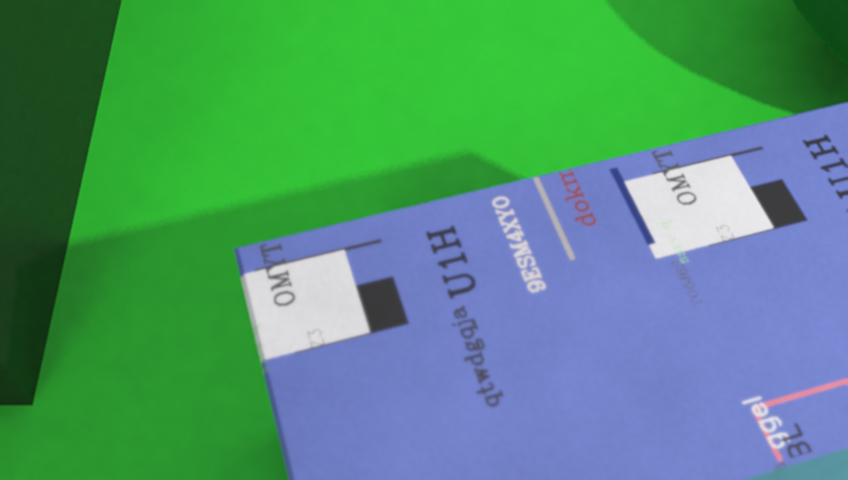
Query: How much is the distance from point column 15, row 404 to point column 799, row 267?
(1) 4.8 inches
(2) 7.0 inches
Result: 2
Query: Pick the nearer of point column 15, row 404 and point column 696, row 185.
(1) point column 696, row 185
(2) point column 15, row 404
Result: 1
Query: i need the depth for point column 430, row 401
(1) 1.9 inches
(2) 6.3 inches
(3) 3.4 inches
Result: 2
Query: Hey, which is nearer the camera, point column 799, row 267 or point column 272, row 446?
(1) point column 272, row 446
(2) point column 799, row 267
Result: 2
